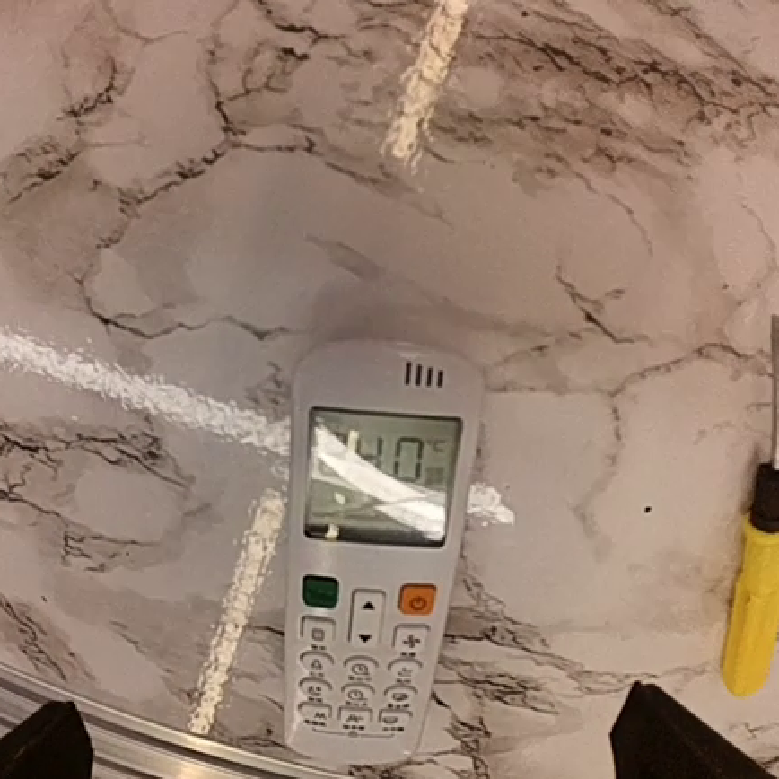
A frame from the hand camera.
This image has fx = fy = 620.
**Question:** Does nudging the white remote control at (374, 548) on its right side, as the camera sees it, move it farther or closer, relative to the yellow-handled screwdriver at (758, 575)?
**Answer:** Farther.

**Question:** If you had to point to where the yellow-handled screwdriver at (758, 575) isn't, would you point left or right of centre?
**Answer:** Left.

